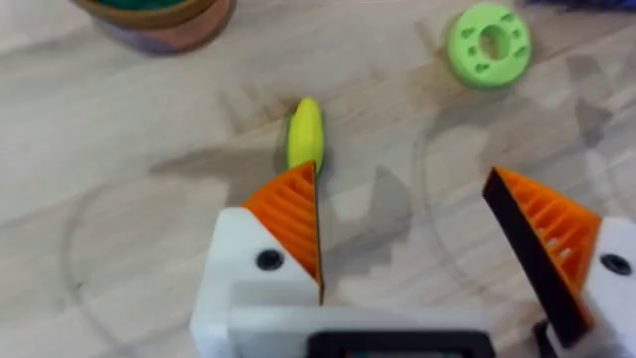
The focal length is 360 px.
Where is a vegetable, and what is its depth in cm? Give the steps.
Pixel: (306, 134)
Opposite edges: (286, 135), (324, 135)
Apparent span = 324 - 286 = 38 px
Real span: about 3.6 cm
Depth = focal length * real span / apparent span = 360 * 3.6 / 38 = 34.1 cm
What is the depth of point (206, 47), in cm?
36.2
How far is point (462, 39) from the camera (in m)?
0.398
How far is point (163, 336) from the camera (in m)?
0.318
